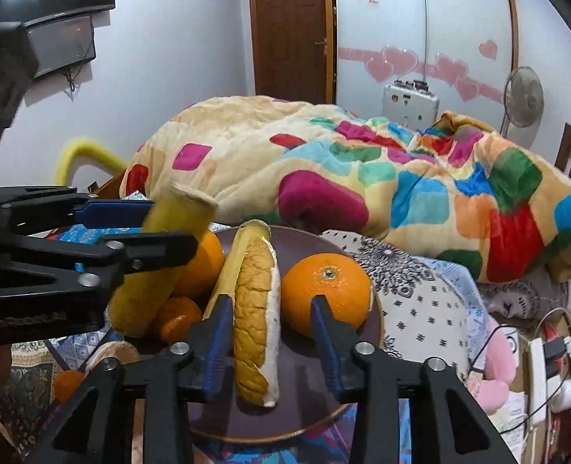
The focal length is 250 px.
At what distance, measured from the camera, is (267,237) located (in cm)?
21.0

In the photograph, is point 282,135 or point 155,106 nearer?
point 282,135

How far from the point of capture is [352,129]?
79.3cm

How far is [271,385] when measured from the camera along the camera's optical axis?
0.109 metres

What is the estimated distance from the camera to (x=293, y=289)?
15.2cm

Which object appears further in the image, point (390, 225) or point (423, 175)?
point (423, 175)

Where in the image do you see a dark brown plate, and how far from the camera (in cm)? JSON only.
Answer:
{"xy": [317, 409], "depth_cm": 11.2}

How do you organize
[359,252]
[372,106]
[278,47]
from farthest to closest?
1. [278,47]
2. [372,106]
3. [359,252]

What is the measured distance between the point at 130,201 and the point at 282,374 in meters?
0.151

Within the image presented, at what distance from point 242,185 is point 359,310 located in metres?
0.349

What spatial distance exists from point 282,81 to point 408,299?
2.652 metres

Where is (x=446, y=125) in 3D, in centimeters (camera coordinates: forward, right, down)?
(75.2, 63.9, -42.4)

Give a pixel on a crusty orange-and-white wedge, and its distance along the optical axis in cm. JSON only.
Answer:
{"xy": [255, 317], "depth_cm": 11.9}

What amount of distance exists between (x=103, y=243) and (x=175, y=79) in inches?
74.34

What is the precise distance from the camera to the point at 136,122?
1217 millimetres

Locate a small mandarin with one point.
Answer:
(68, 385)

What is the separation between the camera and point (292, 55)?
6.698 ft

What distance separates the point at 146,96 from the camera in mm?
1226

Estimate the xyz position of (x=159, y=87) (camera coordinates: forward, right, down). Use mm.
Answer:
(1302, -831, -1001)

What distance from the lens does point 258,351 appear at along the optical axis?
0.363 feet
